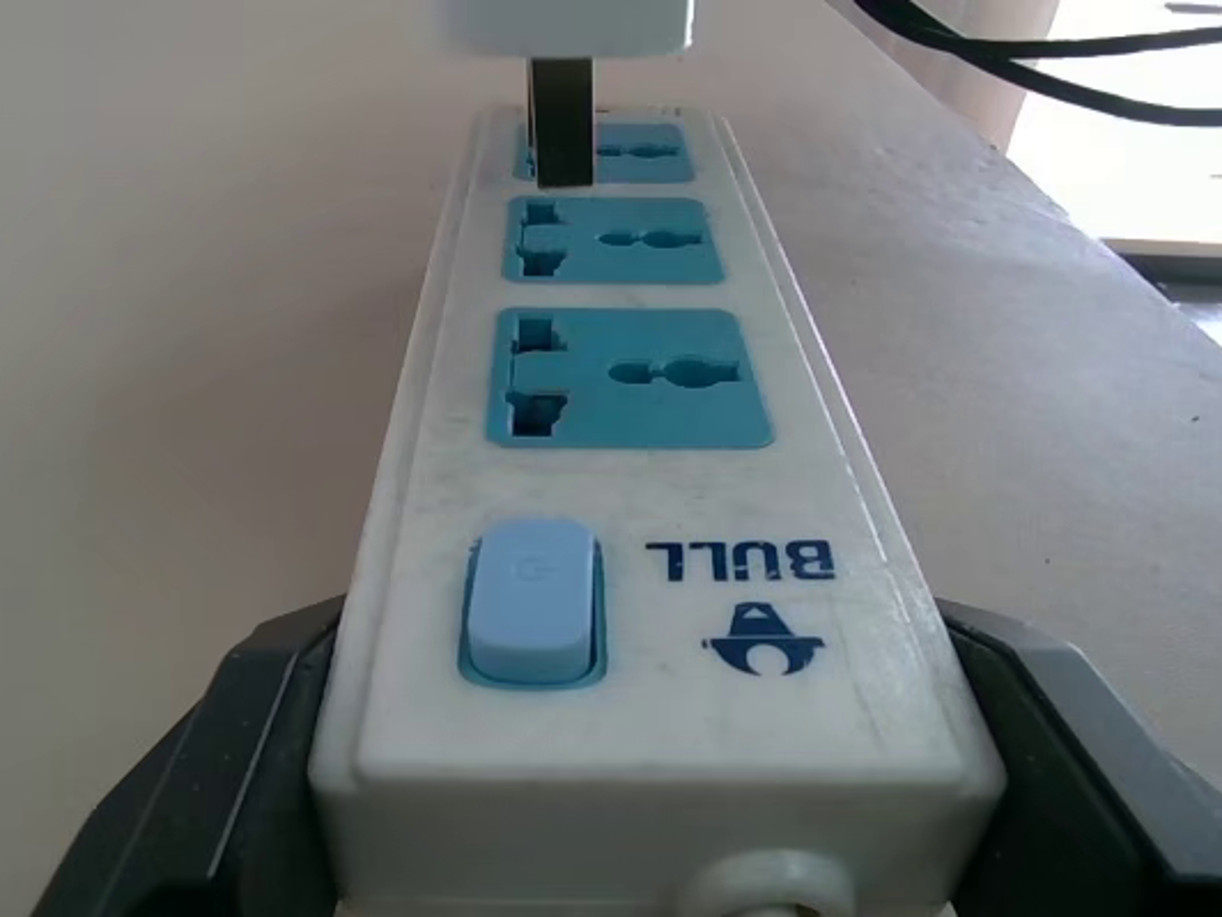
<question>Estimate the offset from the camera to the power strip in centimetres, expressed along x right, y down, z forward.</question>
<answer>(0.9, 1.2, 7.5)</answer>
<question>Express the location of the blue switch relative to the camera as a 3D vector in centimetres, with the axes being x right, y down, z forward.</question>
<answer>(-0.1, 0.4, 7.8)</answer>
